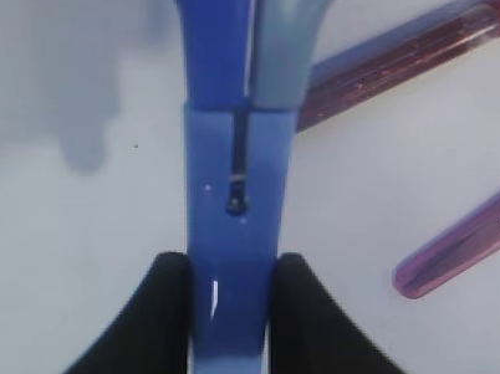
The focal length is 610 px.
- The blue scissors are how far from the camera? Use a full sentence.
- The distance between the lens and the blue scissors is 9.6 centimetres.
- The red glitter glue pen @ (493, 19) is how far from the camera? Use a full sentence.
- The distance between the lens and the red glitter glue pen is 21.7 centimetres.
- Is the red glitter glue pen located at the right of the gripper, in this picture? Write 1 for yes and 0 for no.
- 1
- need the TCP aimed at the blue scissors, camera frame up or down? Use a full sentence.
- To point straight at the blue scissors, the robot's hand shifts in its camera picture up.
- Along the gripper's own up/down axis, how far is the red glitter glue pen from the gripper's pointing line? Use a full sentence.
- In the eye-in-hand camera, the up/down gap between the gripper's aim and the red glitter glue pen is 3.3 centimetres up.
